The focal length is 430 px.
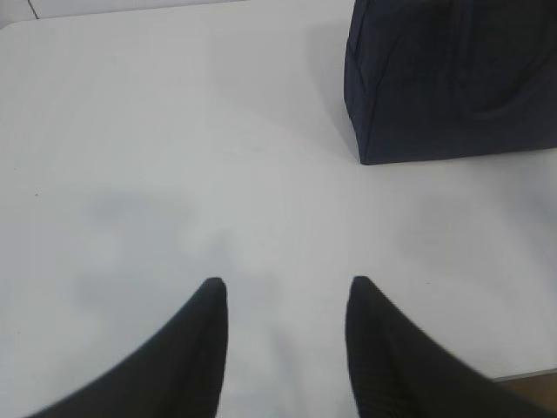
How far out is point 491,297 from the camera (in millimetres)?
303

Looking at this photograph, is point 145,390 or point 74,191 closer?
point 145,390

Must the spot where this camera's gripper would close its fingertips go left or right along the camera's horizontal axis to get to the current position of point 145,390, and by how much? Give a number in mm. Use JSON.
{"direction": "left", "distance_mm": 24}

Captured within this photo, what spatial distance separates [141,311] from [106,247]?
6.4cm

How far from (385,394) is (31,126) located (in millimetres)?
441

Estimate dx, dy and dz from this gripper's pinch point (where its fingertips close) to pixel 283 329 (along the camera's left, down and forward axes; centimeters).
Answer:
(0.0, 5.6, 17.2)

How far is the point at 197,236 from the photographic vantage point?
13.37 inches

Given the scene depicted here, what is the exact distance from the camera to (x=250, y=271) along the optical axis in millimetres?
320

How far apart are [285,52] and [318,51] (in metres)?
0.04

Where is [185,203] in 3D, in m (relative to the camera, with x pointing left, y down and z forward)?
(0.078, 0.007, 0.360)

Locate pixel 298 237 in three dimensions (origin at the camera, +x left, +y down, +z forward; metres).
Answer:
(-0.016, 0.033, 0.337)

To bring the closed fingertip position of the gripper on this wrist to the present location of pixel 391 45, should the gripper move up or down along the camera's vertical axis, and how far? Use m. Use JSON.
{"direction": "up", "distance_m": 0.130}

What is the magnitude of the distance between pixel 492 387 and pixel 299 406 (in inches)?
8.58

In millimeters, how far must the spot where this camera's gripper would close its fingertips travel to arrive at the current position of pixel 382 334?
39

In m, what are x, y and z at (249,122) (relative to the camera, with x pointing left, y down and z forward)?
(0.029, -0.072, 0.421)

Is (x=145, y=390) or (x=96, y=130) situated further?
(x=96, y=130)

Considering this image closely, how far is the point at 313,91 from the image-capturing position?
1.473 feet

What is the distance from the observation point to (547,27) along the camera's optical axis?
0.27 meters

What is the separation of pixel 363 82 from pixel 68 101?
0.31m

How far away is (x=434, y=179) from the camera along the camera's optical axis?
37.1 centimetres

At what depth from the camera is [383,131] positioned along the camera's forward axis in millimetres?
332

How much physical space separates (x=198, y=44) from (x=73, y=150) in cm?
19.7

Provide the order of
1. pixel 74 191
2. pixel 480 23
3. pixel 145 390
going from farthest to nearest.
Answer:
pixel 74 191 > pixel 480 23 > pixel 145 390

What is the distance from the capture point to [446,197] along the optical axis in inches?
14.12

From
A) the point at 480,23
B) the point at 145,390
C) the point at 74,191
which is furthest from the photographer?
the point at 74,191

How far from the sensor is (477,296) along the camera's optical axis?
0.995 feet

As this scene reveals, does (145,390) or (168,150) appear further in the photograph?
(168,150)
